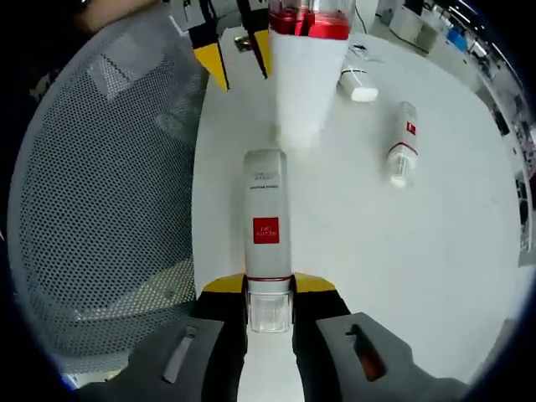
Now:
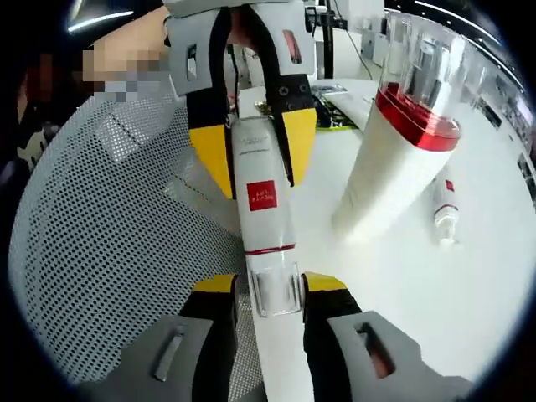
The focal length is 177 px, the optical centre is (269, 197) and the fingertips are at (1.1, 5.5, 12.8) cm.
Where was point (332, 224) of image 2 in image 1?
[272, 134]
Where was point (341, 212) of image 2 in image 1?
[276, 120]
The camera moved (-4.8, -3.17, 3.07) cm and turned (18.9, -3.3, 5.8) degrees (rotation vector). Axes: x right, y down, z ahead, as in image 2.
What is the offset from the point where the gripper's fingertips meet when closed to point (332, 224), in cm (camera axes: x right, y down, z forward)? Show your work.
Match in image 1: (272, 134)
Lens distortion: small
Without the rotation = (272, 134) rotated by (-18.9, 3.3, -5.8) degrees = (279, 194)
Shift in x = 279 − 332 = -53 px
Pixels from centre = 279 − 269 = 10 px
Depth = (focal length × move right − pixels from centre × move ahead) / shift = (177 × (-4.8) − 10 × 3.07) / (-53) = (-849.6 − 30.7) / (-53) = -880.3 / (-53) = 16.6 cm
Right of the camera ≈ 6.2 cm
Down from the camera ≈ 2.7 cm
Offset = (right, down, depth) − fingertips = (6.2, 2.7, 16.6) − (1.1, 5.5, 12.8) = (5.1, -2.8, 3.8) cm
Between the fingers? no
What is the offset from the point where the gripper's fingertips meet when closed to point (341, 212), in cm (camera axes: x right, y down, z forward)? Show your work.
Match in image 1: (276, 120)
Lens distortion: too large to triangulate
Depth ≈ 13.6 cm
Right of the camera ≈ 5.8 cm
Down from the camera ≈ 1.2 cm
Offset = (right, down, depth) − fingertips = (5.8, 1.2, 13.6) − (1.1, 5.5, 12.8) = (4.7, -4.3, 0.8) cm
Between the fingers? no
